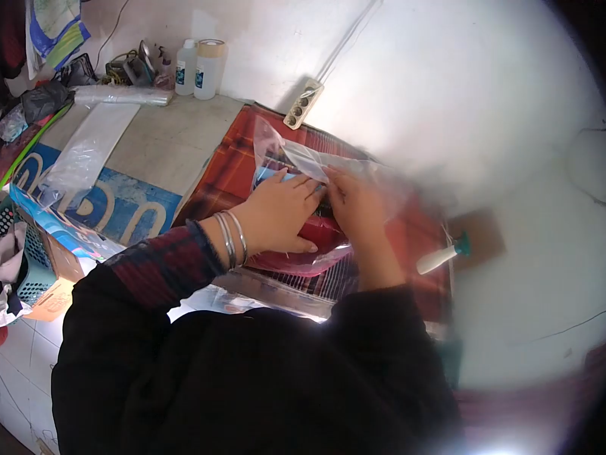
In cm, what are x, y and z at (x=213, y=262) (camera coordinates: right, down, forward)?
(-9.7, 3.9, 24.1)

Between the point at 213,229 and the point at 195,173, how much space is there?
42.4 cm

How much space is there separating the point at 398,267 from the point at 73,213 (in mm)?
775

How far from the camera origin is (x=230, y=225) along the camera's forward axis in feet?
0.821

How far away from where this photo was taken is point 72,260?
76.5cm

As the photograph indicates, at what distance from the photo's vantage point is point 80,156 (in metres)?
0.412

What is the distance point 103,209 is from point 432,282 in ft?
3.530

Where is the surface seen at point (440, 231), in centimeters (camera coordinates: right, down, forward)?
(63.0, 0.9, 92.6)

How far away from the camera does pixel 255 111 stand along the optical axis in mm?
769

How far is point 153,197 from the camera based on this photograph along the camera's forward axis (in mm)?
514

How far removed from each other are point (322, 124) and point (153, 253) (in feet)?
2.658

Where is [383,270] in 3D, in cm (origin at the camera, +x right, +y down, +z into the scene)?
(12.3, 6.3, 33.2)

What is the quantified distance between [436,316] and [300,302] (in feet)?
1.926

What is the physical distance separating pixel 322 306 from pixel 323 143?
587mm

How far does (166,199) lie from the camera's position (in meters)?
0.526

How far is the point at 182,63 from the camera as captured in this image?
579mm

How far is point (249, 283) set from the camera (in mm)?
533

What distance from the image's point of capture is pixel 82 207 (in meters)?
0.404
